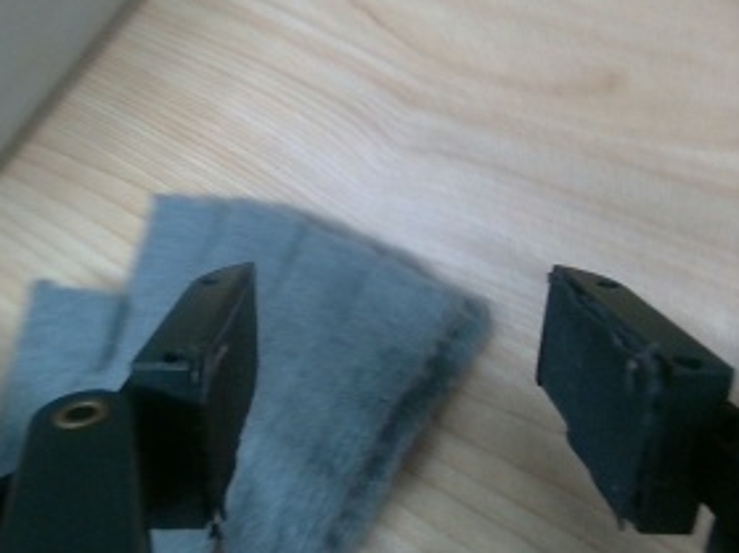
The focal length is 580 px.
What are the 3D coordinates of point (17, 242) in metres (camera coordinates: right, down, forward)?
(-0.125, -0.012, 0.198)

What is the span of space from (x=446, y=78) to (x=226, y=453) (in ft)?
0.486

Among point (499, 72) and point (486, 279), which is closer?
point (486, 279)

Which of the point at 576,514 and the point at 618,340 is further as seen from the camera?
the point at 576,514

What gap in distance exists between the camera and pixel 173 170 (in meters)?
0.196

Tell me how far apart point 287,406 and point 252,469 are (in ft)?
0.053

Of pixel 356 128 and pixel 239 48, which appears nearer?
pixel 356 128

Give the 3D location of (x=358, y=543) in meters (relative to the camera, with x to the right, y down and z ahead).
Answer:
(-0.003, 0.065, 0.138)

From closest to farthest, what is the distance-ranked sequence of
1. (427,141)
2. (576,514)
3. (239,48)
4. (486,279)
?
1. (576,514)
2. (486,279)
3. (427,141)
4. (239,48)

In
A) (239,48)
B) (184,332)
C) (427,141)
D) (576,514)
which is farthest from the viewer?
(239,48)

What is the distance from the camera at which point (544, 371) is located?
10.7 centimetres

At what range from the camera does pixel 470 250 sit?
164 millimetres

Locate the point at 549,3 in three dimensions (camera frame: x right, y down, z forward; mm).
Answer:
(59, -89, 191)

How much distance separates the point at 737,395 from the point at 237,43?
0.192 m

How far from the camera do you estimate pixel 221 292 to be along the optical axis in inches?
3.53

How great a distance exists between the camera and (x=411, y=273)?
0.151 m

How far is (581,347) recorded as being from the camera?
0.291ft

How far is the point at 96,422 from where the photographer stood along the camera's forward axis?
63 millimetres

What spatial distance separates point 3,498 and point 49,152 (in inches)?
7.19

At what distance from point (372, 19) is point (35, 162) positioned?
0.443 ft

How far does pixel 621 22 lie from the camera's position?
0.183 metres

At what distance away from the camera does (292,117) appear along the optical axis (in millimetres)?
194

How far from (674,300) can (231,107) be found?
5.95 inches
